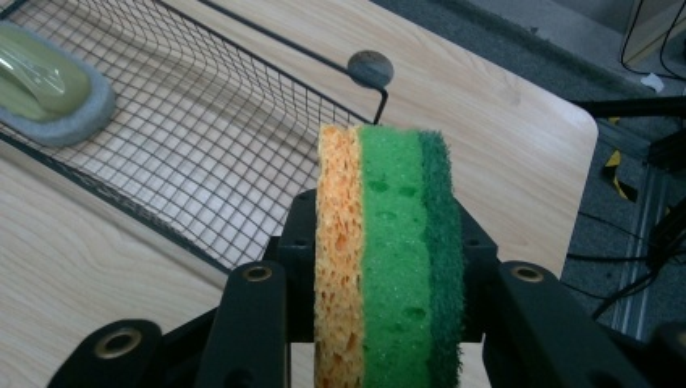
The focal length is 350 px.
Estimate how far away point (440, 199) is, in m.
0.068
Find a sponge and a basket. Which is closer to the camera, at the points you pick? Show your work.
Sponge: pixel (389, 248), depth: about 6.5 cm
Basket: pixel (198, 160), depth: about 31.1 cm
Depths: 6.5 < 31.1
Closer: sponge
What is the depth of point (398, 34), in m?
0.385
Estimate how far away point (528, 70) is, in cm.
115.9
